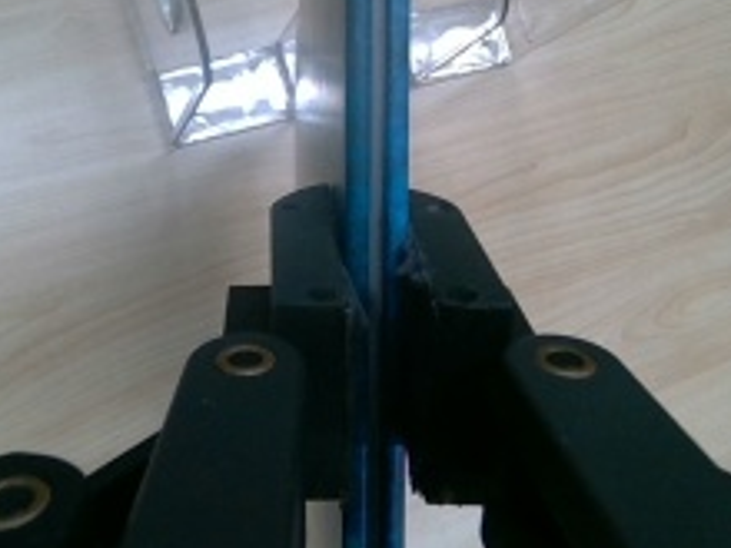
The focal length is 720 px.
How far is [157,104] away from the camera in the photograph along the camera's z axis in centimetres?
40.5

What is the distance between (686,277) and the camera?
1.773 ft

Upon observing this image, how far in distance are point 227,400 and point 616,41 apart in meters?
0.52

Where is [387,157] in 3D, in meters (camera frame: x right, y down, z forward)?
(0.003, -0.016, 0.098)

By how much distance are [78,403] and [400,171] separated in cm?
34.3

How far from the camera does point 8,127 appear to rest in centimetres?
37.5

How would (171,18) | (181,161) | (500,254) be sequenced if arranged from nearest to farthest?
(171,18), (181,161), (500,254)

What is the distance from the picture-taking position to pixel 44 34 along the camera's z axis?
383mm

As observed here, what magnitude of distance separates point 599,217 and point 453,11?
0.568ft

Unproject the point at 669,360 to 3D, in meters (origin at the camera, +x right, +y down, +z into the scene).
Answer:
(0.211, 0.060, 0.534)

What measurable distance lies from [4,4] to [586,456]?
0.41 metres

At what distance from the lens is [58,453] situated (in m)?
0.38

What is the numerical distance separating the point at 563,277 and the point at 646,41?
0.18 meters

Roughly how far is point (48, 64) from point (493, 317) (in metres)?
0.38

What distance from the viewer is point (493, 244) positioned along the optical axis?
0.48 m

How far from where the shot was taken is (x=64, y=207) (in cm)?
38.6

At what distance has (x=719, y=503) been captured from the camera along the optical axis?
0.06 m

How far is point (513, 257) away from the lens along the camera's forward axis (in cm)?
48.9

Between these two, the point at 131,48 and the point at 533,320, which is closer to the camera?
the point at 131,48

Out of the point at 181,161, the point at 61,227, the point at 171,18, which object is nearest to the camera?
the point at 171,18

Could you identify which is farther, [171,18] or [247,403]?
[171,18]

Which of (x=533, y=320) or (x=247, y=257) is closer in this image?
(x=247, y=257)

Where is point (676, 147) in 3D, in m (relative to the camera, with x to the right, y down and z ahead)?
(0.221, -0.092, 0.540)
